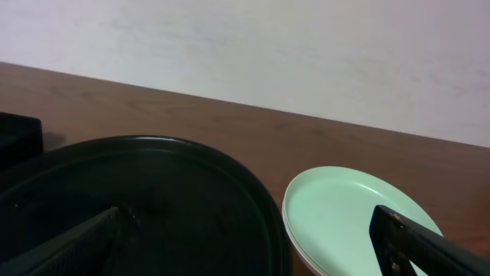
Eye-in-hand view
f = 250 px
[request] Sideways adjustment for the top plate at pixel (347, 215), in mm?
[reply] 135 to the right
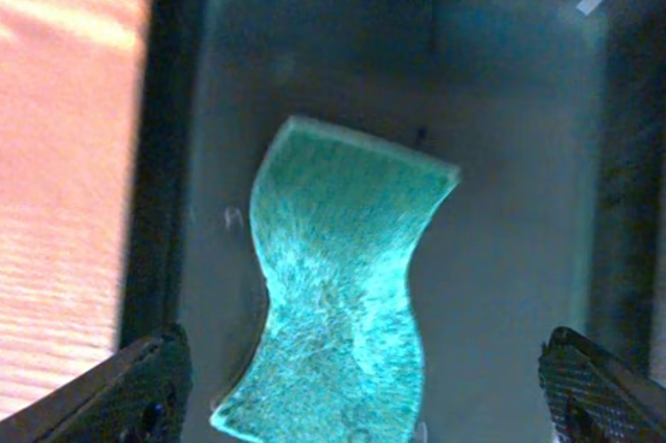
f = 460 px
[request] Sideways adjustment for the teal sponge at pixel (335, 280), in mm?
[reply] 11 to the left
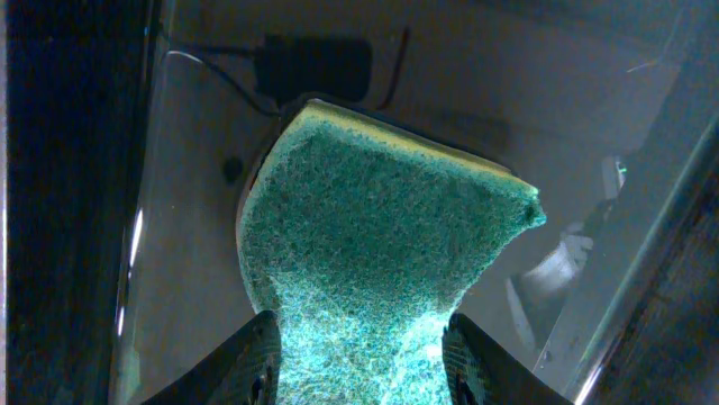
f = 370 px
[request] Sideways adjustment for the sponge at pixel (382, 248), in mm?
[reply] 6 to the right
